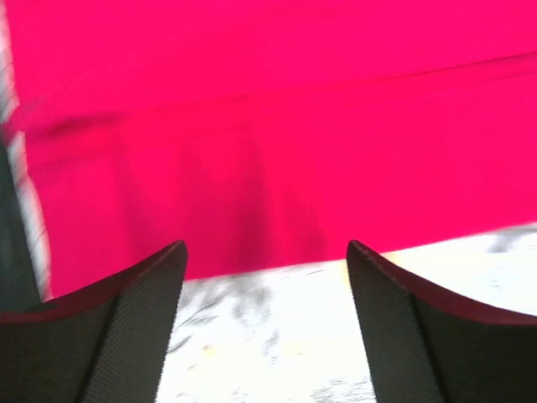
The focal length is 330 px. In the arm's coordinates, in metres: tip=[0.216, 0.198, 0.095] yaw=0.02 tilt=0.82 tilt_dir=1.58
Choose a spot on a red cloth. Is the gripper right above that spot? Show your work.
Red cloth: pixel (265, 133)
Where the gripper would land: (267, 227)
Offset right in the image: about -0.001 m
Offset up in the image: about 0.064 m
Image right, in the arm's axes = (cos(yaw), sin(yaw)) = (cos(0.02), sin(0.02)) = (1.000, 0.020)
Image up, in the arm's axes = (-sin(yaw), cos(yaw)) = (-0.020, 1.000)
Move = offset right * image right + offset up * image up = -0.001 * (1.000, 0.020) + 0.064 * (-0.020, 1.000) = (-0.002, 0.064) m
Goal = tip + move = (0.216, 0.198) + (-0.002, 0.064) = (0.214, 0.262) m
Distance to move = sqrt((-0.002)^2 + 0.064^2) = 0.064 m
Lined up (within 0.02 m)? 0.064 >= 0.02, so no
